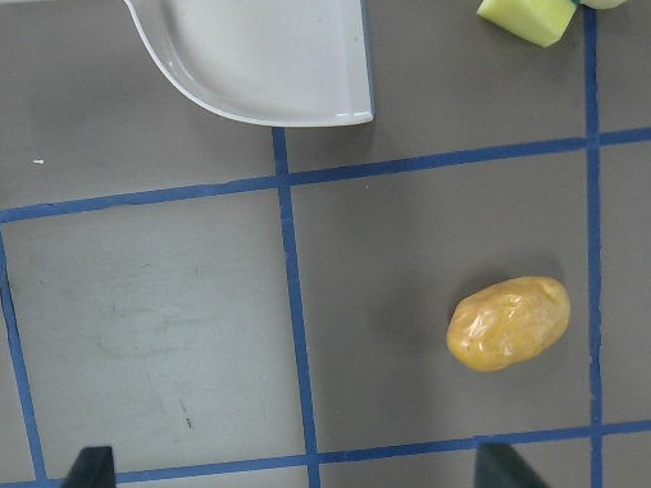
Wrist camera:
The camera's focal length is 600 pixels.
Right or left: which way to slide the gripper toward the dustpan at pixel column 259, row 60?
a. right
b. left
b. left

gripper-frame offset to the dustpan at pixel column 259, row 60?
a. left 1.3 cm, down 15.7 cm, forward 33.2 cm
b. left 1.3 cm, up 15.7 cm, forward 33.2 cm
b. left 1.3 cm, up 15.7 cm, forward 33.2 cm

